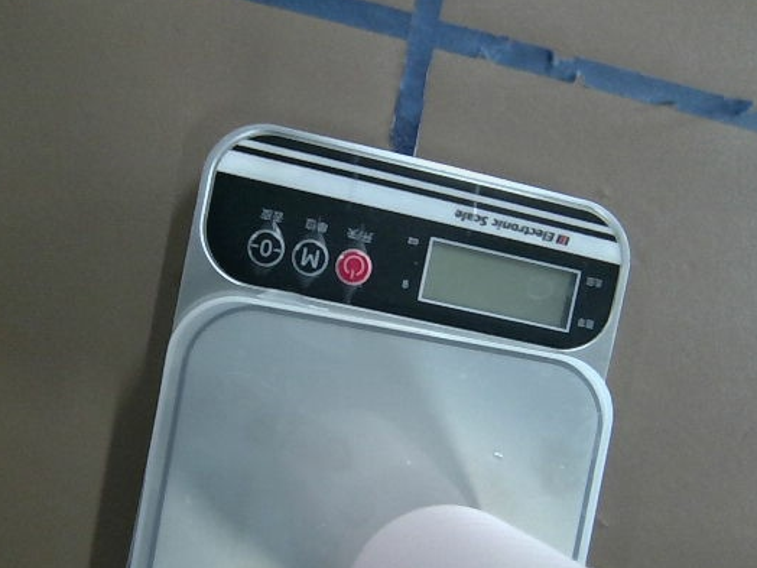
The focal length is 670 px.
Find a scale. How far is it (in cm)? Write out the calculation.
Position in the image: (392, 337)
Opposite edges: (160, 395), (600, 477)
Apparent size = √((600 − 160)² + (477 − 395)²) = 448 px
Physical size ≈ 14.4 cm
Depth = focal length × physical size ÷ apparent size = 670 × 14.4 ÷ 448 = 21.5 cm
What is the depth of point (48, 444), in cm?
22.8
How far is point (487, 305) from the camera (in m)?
0.226
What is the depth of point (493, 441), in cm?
21.4
